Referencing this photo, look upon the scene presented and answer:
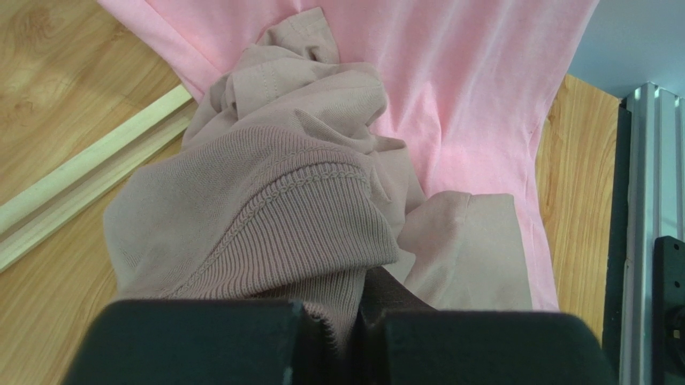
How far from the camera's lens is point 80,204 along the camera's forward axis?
0.815ft

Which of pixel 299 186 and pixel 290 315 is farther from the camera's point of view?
pixel 299 186

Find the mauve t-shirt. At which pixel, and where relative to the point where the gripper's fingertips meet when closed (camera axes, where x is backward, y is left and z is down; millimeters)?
(265, 216), offset (61, 20, -14)

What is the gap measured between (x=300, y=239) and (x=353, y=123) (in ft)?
0.452

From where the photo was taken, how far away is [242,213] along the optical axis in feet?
0.298

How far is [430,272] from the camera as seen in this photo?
8.56 inches

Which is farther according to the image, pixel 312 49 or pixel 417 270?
pixel 312 49

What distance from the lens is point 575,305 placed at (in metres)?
0.313

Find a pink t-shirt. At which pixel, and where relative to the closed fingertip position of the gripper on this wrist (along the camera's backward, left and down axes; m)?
(458, 88), offset (-0.143, -0.095, -0.110)

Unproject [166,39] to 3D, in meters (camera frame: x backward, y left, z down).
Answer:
(-0.224, 0.117, -0.102)

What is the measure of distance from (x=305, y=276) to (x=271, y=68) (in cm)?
17.4

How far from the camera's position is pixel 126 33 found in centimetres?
30.6

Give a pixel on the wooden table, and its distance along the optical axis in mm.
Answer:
(48, 80), 277 mm

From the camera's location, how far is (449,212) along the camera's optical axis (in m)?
0.235

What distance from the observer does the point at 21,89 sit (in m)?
0.270

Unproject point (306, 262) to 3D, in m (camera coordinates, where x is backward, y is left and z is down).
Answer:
(-0.084, 0.010, 0.016)

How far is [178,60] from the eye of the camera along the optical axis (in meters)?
0.232

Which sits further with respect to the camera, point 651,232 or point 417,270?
point 651,232

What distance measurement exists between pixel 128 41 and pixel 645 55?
566mm

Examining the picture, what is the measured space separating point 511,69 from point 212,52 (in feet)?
0.784

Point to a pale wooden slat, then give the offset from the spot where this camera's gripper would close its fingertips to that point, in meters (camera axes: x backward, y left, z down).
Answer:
(89, 172), offset (-0.073, 0.167, -0.034)
